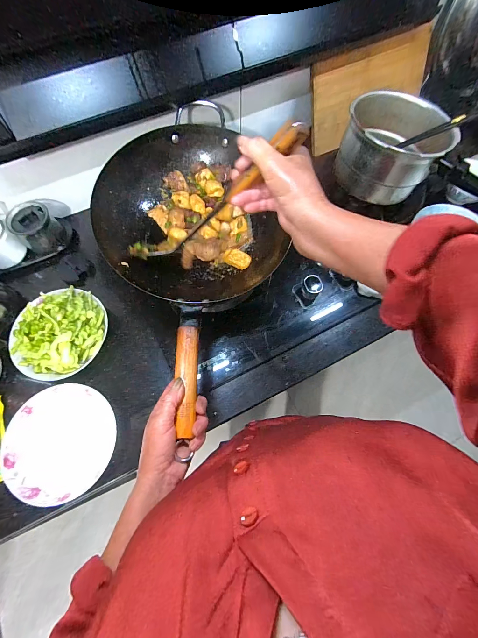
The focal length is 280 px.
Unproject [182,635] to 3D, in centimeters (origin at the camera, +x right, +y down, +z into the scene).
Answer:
(-2.7, 15.3, 13.5)

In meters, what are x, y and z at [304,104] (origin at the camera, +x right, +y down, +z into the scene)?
(0.153, -0.499, 0.651)

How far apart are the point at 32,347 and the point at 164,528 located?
1.394ft

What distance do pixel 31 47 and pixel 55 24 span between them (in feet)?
0.154

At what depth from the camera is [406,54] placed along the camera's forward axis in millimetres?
642

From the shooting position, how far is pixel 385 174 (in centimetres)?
52.0

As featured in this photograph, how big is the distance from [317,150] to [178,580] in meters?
0.828

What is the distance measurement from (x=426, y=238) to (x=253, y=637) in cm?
25.6

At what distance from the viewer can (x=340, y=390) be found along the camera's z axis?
1206 millimetres

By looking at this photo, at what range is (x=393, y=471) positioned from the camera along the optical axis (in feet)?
0.564

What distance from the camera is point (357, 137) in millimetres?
505

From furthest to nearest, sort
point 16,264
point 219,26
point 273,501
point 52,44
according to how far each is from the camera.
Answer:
point 16,264, point 219,26, point 52,44, point 273,501

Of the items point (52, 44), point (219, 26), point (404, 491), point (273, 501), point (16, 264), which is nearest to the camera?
point (404, 491)

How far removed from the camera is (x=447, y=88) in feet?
2.443

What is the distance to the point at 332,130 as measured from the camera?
0.698m

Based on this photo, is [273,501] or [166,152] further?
[166,152]

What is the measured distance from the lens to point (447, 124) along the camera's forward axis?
0.506 m

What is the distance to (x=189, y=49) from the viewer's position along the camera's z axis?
0.461 metres

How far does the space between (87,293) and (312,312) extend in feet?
1.451

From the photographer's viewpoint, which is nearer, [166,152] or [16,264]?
[166,152]

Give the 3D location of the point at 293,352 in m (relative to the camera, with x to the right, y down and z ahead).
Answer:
(0.106, 0.065, 0.545)

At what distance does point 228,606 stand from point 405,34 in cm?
97.5

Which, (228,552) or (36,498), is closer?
(228,552)
